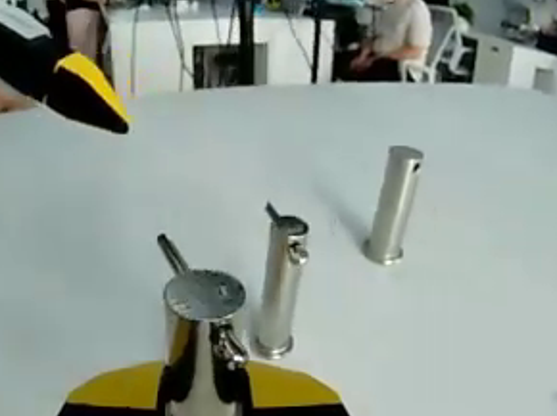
camera range to the spot at x=358, y=110 (m)	0.498
camera depth of the spot at x=8, y=409 (m)	0.117
depth at the spot at x=379, y=104 (m)	0.535
estimated depth of the spot at x=427, y=242 (m)	0.250
the spot at x=315, y=96 camera range (m)	0.539
camera range to the spot at x=256, y=313 (m)	0.185
